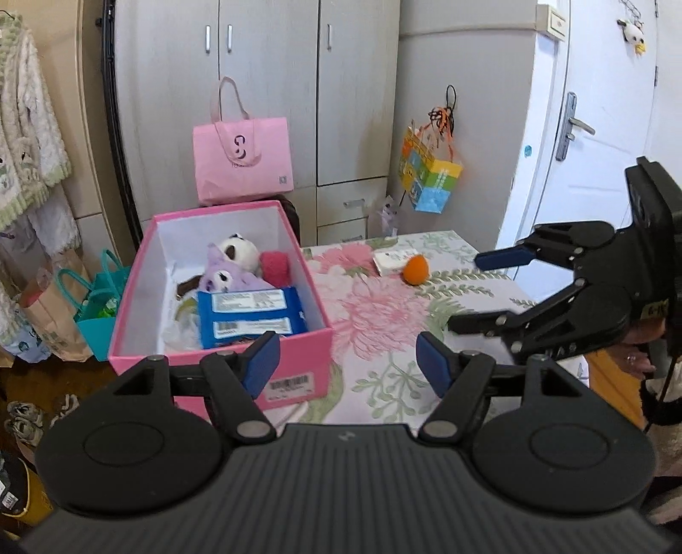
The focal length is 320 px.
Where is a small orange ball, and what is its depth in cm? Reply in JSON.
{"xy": [415, 272], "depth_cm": 48.8}
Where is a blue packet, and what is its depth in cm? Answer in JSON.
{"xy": [228, 316], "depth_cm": 35.5}
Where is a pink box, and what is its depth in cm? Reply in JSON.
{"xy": [176, 241], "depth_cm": 45.6}
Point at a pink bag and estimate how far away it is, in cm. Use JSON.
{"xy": [242, 160], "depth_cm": 93.9}
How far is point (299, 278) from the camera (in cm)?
37.8
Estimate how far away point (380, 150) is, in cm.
129.8
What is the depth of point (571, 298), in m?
0.164
